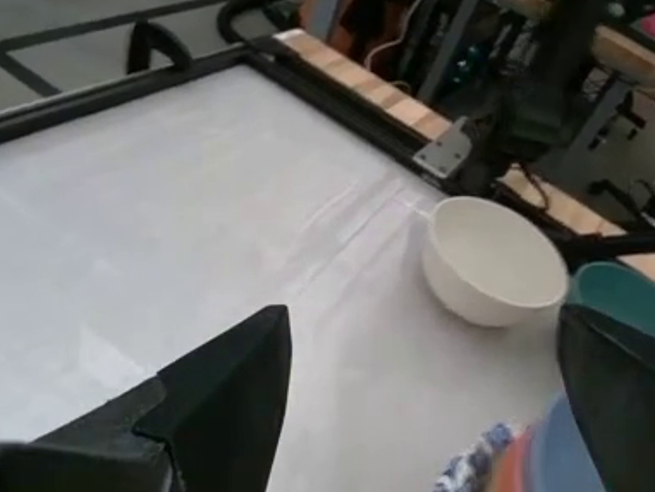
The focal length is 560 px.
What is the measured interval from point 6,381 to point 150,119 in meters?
0.35

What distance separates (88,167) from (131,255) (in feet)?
0.40

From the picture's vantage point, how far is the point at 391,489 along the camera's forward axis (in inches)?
16.53

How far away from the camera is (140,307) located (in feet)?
1.54

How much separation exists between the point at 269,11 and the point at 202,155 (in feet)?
9.11

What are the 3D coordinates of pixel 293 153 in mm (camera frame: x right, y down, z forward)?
(-41, -115, 699)

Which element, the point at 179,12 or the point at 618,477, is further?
the point at 179,12

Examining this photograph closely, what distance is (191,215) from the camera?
1.848ft

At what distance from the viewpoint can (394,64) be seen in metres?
2.75

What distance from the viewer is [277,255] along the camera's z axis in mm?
561

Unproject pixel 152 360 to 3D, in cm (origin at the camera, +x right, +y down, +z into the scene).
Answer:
(-13.3, 8.7, 43.8)

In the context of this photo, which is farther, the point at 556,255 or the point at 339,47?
the point at 339,47

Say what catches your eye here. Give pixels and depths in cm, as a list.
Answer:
- cream bowl [494, 258]: 60.5 cm

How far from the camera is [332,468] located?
0.42 metres

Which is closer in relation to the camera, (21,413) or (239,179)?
(21,413)

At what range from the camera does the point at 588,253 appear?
68.0 cm

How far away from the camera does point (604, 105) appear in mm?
2701

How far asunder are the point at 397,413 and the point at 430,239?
16.8cm
